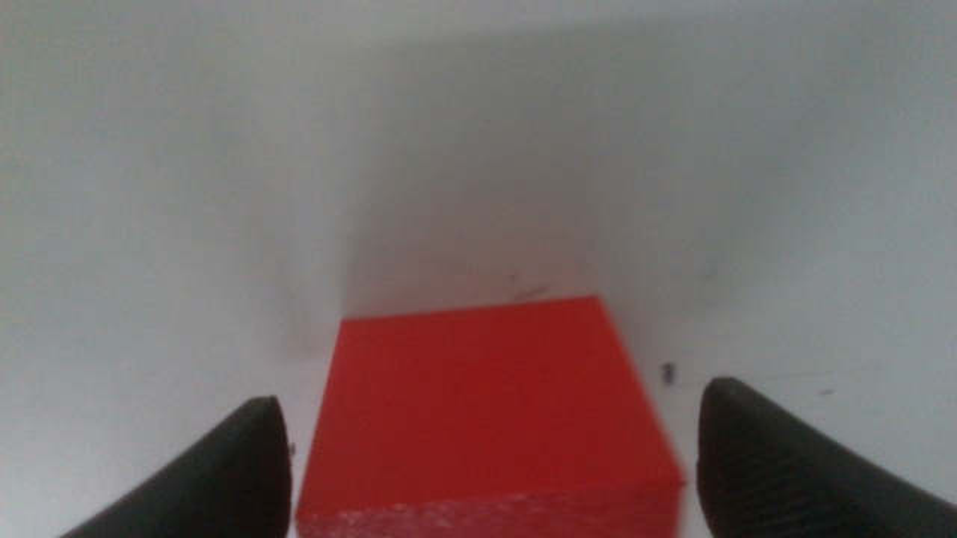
What's the distance from my viewpoint to the red cube in centimeters? -> 10.6 cm
In the wrist camera image, what side-to-side and up-down translation aligns the tool tip with the red cube in centimeters? -> left by 0.4 cm, up by 1.1 cm
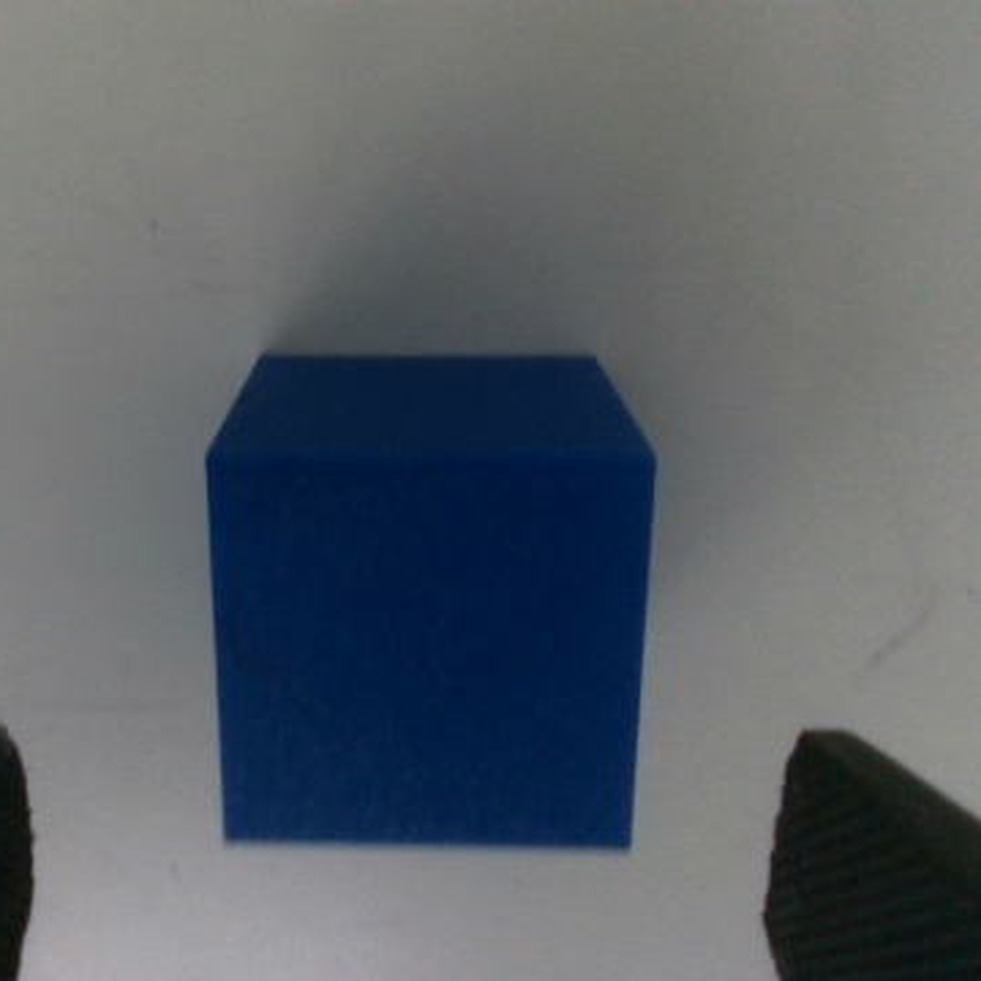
What's the distance from my viewpoint to the blue cube seen at column 431, row 600 in centimeters? -> 13.8 cm
In the wrist camera image, what side-to-side and up-down translation aligns the tool tip with the blue cube seen at column 431, row 600 in centimeters? -> right by 0.5 cm, up by 1.3 cm
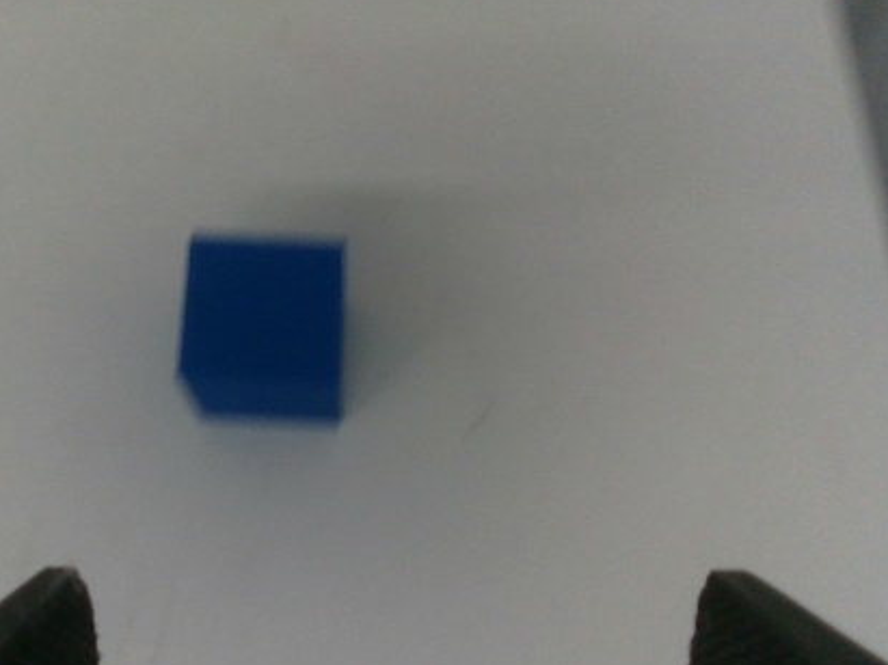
What's the distance from my viewpoint to the blue cube in centimeters? -> 29.7 cm
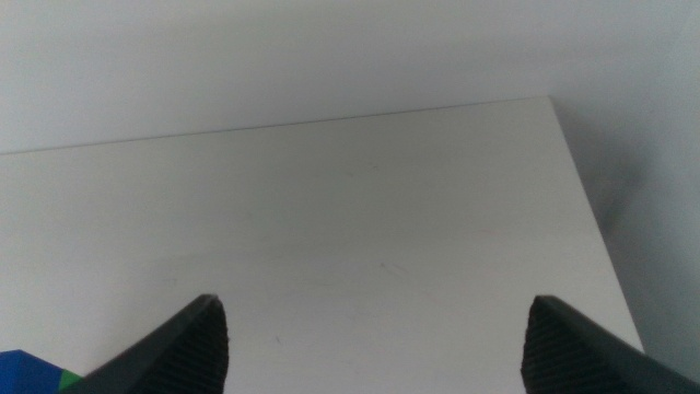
What's the distance from my viewpoint to the blue cube seen at column 23, row 371 in centimeters? -> 36.8 cm
